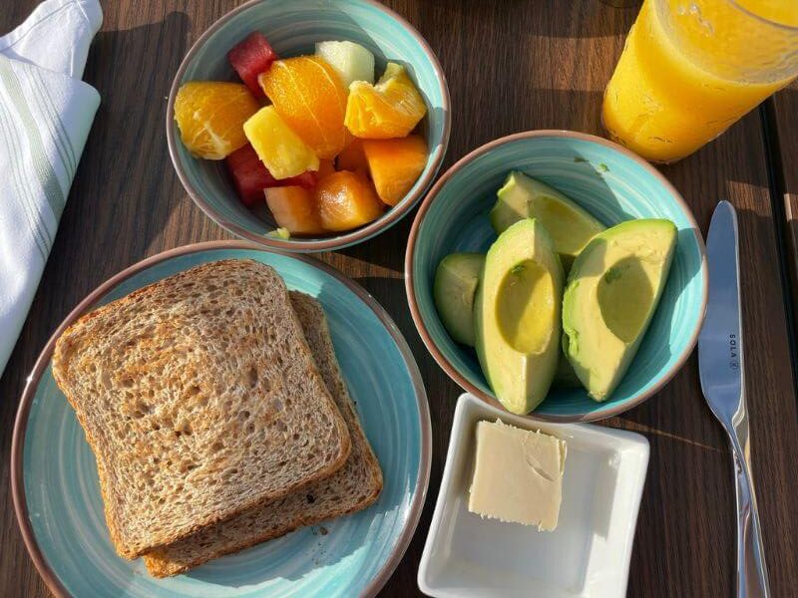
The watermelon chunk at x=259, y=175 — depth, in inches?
Around 17.5 inches.
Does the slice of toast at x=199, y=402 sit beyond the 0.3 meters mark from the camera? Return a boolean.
True
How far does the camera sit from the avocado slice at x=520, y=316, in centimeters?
Approximately 39.6 centimeters.
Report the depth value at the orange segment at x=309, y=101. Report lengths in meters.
Looks like 0.427 meters.
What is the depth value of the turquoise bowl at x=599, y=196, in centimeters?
Looks like 42.7 centimeters.
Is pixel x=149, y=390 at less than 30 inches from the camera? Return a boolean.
True
